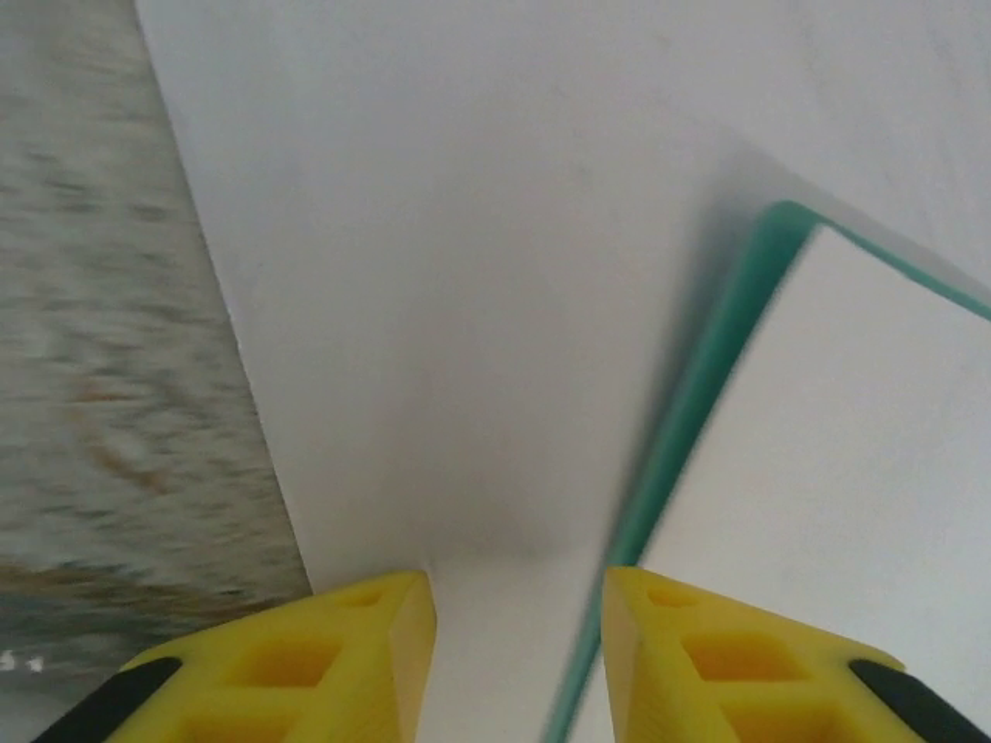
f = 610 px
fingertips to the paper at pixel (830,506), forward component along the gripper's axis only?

about 34 mm

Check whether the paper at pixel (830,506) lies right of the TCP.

yes

